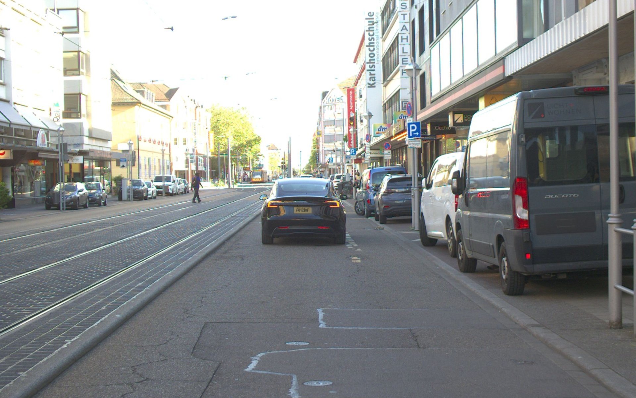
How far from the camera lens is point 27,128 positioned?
221 ft

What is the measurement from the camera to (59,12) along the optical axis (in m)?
74.8

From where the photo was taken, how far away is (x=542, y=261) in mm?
13011

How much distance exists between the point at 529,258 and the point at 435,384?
4.95 meters

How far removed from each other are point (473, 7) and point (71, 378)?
37.7 m

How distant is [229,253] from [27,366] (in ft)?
42.9

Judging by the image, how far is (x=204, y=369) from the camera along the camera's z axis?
29.0 ft

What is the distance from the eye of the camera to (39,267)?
18182mm

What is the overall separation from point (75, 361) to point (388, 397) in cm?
263

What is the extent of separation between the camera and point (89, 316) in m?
11.4

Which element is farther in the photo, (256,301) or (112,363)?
(256,301)

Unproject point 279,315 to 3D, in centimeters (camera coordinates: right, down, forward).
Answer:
(-39, 129, 1221)

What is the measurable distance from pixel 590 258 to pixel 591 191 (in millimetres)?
772

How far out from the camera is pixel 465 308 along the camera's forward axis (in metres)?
13.0

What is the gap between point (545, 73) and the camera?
25.8 metres

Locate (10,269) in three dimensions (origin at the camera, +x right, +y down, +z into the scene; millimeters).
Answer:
(-4748, 1154, 17655)

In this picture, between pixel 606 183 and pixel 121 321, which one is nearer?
pixel 121 321

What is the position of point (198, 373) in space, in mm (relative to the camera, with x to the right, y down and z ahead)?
(-902, 1366, 8752)

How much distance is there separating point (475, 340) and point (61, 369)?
400cm

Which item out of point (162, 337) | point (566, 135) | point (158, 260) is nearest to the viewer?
point (162, 337)

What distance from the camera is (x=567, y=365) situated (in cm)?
924

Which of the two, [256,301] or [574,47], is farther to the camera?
[574,47]

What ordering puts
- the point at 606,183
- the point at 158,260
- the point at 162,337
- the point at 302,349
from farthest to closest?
the point at 158,260 > the point at 606,183 > the point at 162,337 > the point at 302,349
